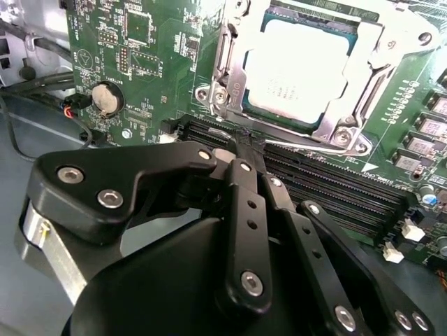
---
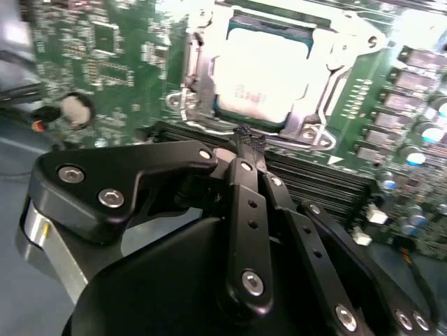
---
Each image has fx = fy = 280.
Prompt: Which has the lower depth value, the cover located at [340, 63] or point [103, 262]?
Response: Point [103, 262]

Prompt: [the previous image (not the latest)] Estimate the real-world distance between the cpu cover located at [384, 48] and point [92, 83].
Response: 0.174 m

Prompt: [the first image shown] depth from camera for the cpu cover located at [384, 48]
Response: 0.119 m

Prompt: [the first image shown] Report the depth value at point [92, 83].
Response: 0.189 m

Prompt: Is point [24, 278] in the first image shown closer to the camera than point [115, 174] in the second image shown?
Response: Nope

